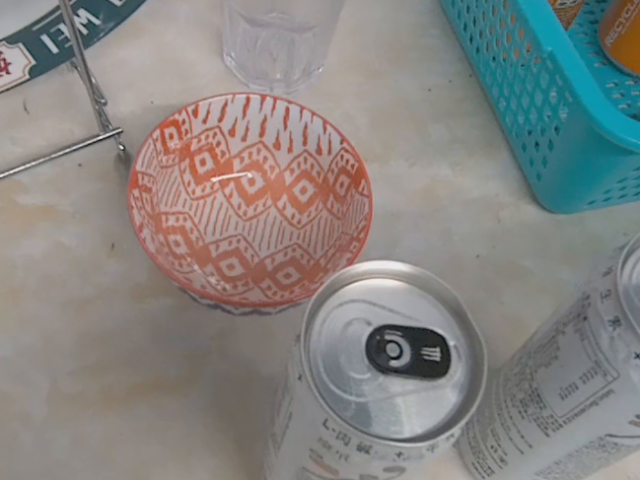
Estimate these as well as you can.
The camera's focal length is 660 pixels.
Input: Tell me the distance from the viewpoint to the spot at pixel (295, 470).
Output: 22.6 centimeters
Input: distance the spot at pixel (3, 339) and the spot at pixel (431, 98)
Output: 29.1 centimeters
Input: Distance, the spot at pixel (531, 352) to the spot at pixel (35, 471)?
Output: 21.7 centimeters
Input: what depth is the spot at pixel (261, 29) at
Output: 37.3 centimeters
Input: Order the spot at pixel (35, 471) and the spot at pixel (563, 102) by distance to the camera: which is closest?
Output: the spot at pixel (35, 471)
